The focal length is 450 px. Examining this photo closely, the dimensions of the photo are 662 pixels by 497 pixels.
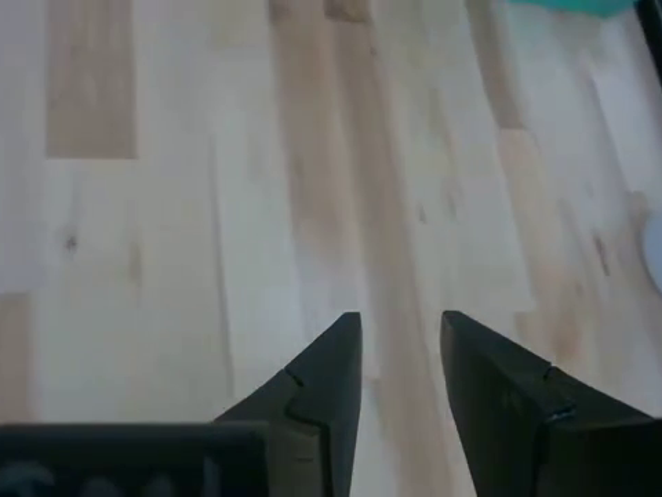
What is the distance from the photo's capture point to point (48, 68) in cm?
26.9

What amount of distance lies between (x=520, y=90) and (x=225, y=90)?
0.25m

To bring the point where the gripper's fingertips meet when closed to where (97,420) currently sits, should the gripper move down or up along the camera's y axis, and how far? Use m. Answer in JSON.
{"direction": "down", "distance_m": 0.066}

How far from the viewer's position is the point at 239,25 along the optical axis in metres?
0.32

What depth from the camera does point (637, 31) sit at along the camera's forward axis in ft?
1.51

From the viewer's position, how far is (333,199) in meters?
0.30

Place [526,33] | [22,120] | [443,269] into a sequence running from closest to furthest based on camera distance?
[22,120] → [443,269] → [526,33]

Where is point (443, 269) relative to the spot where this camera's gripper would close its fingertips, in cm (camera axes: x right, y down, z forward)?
(6.2, -0.4, 20.1)

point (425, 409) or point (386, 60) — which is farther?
point (386, 60)

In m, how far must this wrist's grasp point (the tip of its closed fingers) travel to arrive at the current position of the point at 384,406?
0.18

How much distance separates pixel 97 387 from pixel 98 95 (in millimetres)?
167

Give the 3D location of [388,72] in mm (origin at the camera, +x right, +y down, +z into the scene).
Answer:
(44, -135, 343)

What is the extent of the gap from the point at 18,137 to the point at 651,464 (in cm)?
30.5

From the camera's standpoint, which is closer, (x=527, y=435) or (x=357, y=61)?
(x=527, y=435)

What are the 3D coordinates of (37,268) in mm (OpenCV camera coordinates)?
(-151, 10, 239)

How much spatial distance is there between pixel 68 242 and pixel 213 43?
0.521 feet

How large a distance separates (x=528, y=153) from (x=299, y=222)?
0.21 m

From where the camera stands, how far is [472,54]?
0.38 meters

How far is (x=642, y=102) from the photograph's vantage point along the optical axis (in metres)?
0.43

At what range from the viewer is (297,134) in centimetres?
30.5

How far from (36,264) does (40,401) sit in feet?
0.22

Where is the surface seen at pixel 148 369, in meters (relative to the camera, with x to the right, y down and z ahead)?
(-0.095, 0.063, 0.240)

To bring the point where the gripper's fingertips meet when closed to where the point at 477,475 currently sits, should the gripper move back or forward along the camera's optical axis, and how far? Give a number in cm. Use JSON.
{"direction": "back", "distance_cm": 2.6}

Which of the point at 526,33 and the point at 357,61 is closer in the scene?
the point at 357,61

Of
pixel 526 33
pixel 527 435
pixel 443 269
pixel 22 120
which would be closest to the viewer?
pixel 527 435

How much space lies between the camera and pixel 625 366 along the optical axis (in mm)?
333

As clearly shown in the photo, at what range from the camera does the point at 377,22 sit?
353 mm
